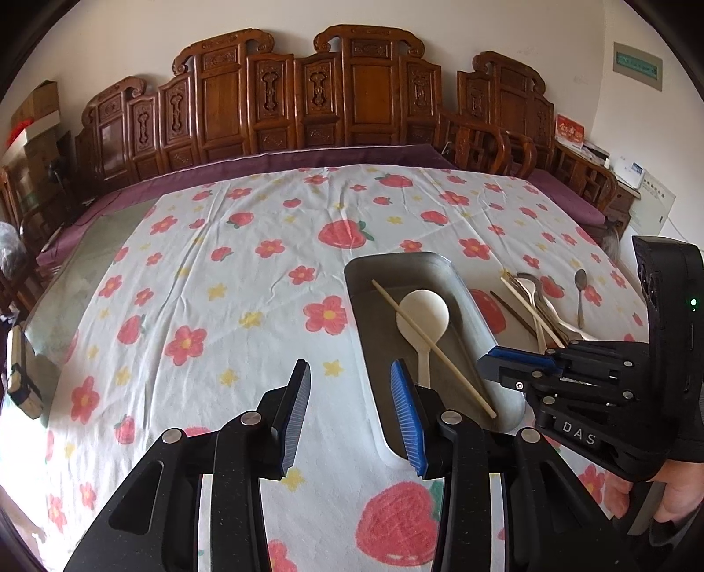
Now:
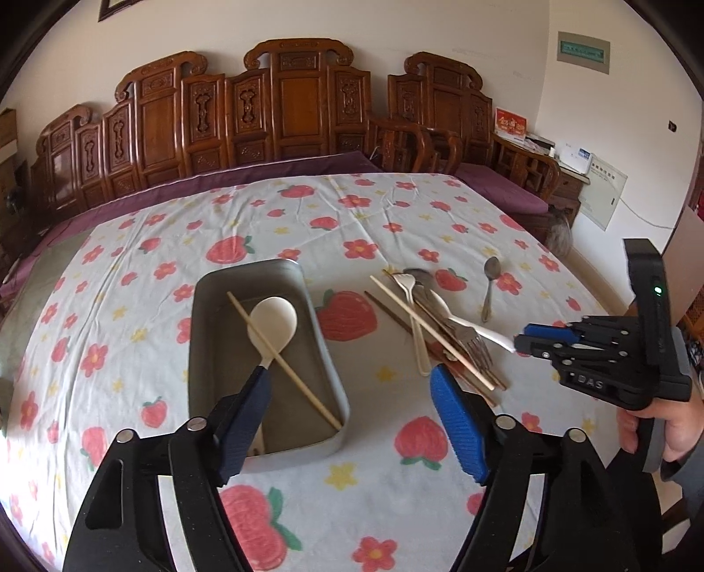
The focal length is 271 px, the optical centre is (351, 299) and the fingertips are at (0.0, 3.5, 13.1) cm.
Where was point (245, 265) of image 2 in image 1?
[390, 254]
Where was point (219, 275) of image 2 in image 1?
[364, 261]
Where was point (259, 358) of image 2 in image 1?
[413, 351]
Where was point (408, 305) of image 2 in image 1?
[533, 308]
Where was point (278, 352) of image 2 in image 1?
[436, 345]
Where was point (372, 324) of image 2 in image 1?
[502, 323]
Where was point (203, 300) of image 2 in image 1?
[349, 287]
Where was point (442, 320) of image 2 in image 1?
[556, 325]
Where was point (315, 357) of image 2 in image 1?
[463, 351]
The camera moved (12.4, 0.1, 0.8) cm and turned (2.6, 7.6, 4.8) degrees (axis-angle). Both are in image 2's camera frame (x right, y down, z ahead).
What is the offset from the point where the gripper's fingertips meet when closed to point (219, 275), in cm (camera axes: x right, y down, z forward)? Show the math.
In image 1: (364, 261)
Lens distortion: too large to triangulate
Depth ~ 28.2 cm
Right of the camera ~ -15.1 cm
Down from the camera ~ -2.8 cm
From the fingertips = (right, down, depth) - fingertips = (-15.1, -2.8, 28.2) - (0.0, 3.5, 13.1) = (-15.1, -6.3, 15.1) cm
Between the fingers? no
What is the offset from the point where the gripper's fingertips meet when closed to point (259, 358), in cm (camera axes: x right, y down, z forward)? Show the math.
In image 1: (413, 351)
Lens distortion: small
Corrected for the turn = (413, 351) rotated by (-2.6, -7.6, -4.8) degrees = (381, 359)
Parallax in x = 381 - 259 = 122 px
Pixels from centre = 381 - 351 = 30 px
Depth = (focal length * move right - pixels from centre * move ahead) / parallax = (271 * 12.4 - 30 * 0.8) / 122 = (3360.4 - 24) / 122 = 3336.4 / 122 = 27.3 cm
Right of the camera ~ -9.9 cm
Down from the camera ~ 6.3 cm
From the fingertips = (right, down, depth) - fingertips = (-9.9, 6.3, 27.3) - (0.0, 3.5, 13.1) = (-9.9, 2.8, 14.2) cm
Between the fingers? no
